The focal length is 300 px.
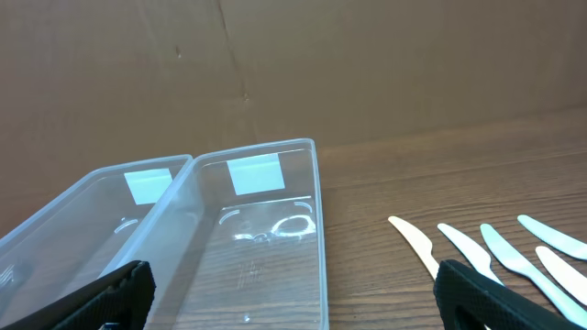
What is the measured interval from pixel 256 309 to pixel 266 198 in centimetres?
19.6

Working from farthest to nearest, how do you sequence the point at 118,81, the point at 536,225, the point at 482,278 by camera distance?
the point at 118,81 → the point at 536,225 → the point at 482,278

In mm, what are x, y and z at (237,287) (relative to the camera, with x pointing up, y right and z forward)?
(-143, -62, 344)

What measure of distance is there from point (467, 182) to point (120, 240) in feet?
1.789

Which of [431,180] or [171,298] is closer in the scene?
[171,298]

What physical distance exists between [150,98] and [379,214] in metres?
0.492

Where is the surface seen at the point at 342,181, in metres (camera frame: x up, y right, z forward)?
(-0.031, 0.088, 0.507)

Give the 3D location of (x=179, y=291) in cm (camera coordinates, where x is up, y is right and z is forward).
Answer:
(-15.3, -13.3, 35.3)

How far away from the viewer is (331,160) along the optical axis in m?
0.579

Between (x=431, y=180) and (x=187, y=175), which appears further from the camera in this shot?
(x=431, y=180)

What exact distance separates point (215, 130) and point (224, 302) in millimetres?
386

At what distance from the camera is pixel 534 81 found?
568 millimetres

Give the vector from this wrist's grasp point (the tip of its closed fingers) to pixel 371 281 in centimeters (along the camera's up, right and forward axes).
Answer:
(-9.2, 8.7, 22.4)

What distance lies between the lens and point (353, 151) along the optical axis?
59.8 centimetres

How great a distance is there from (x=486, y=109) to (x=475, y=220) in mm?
335

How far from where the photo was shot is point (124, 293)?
8.0 centimetres

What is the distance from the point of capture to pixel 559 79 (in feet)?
1.854

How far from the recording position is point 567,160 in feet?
1.433

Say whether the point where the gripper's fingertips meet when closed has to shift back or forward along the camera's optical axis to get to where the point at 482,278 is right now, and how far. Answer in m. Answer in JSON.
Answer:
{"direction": "back", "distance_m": 0.018}

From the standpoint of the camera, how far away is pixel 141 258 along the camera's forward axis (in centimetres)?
30.1

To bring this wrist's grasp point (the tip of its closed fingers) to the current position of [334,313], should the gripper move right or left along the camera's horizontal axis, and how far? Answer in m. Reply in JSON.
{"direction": "right", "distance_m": 0.044}

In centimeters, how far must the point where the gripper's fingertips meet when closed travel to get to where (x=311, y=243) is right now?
30.1

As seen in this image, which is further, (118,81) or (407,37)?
(118,81)

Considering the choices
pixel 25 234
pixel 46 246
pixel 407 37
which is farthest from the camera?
pixel 407 37

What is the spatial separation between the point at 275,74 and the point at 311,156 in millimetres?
220

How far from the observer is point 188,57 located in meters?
0.562

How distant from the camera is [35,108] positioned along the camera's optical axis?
0.617 m
